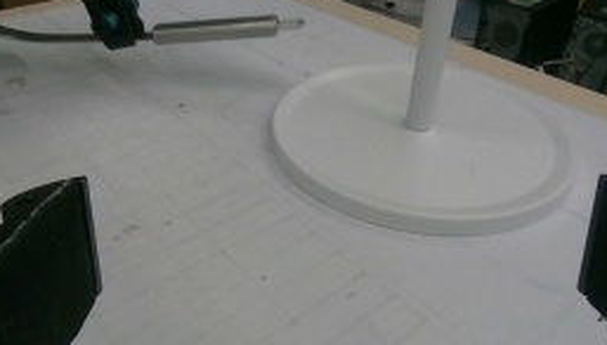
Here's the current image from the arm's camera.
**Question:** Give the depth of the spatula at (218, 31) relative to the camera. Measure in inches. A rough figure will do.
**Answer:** Estimated at 17 inches.

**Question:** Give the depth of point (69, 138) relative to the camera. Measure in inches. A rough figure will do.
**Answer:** Estimated at 14 inches.

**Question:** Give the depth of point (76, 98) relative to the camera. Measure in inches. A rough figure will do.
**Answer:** Estimated at 16 inches.

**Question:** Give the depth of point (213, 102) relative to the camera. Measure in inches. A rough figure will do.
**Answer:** Estimated at 16 inches.

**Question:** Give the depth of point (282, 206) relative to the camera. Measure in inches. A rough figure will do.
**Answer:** Estimated at 12 inches.

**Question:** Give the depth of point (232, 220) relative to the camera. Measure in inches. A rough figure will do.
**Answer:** Estimated at 12 inches.

